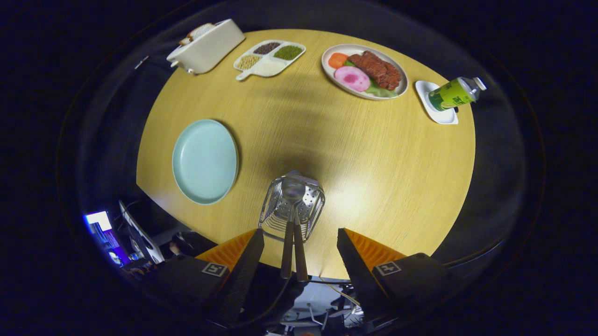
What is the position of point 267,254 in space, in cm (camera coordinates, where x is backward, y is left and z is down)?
(-30.6, 8.3, 21.6)

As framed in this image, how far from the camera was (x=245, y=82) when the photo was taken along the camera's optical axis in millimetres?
289

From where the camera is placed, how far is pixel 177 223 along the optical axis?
0.34 meters

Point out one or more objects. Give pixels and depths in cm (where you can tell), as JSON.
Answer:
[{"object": "green can", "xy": [455, 93]}, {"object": "small white dish", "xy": [437, 112]}, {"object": "round wooden counter", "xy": [383, 158], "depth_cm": 26.5}, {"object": "white container", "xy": [208, 46]}]

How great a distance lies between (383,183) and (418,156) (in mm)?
108

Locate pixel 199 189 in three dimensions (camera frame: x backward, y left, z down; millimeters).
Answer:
(-308, 250, 42)

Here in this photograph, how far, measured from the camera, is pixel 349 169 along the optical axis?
275 millimetres

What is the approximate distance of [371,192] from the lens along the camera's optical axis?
271 millimetres

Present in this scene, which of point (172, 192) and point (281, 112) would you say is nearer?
point (281, 112)

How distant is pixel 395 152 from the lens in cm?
26.1

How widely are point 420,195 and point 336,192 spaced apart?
19.2cm

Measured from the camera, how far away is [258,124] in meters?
0.29

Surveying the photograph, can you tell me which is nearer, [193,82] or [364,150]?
[364,150]

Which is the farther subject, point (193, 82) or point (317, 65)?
point (193, 82)

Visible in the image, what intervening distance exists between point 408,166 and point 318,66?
32.2cm

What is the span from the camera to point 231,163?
292 mm

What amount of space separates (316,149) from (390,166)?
0.495 feet

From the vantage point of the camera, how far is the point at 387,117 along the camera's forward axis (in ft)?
0.85
